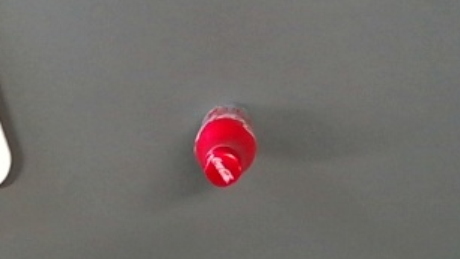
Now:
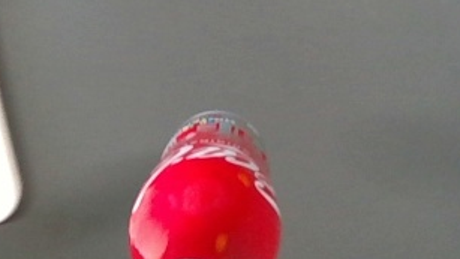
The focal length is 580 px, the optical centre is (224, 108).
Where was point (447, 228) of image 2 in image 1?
[368, 157]
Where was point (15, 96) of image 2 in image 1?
[1, 81]
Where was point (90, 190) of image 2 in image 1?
[70, 153]
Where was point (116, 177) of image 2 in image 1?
[90, 140]
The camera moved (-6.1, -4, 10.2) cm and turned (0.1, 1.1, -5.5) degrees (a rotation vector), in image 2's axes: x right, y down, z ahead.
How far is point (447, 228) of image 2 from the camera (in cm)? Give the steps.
Same point in image 1: (368, 157)
Lens distortion: small
Corrected for the turn = (368, 157) rotated by (-0.1, -1.1, 5.5) degrees = (351, 171)
Parallax in x = 351 - 447 = -96 px
Pixels from centre = 351 - 224 = 127 px
Depth = (focal length · move right - pixels from centre · move ahead) / parallax = (580 · (-6.1) - 127 · 10.2) / (-96) = (-3538 - 1295.4) / (-96) = -4833.4 / (-96) = 50.3 cm
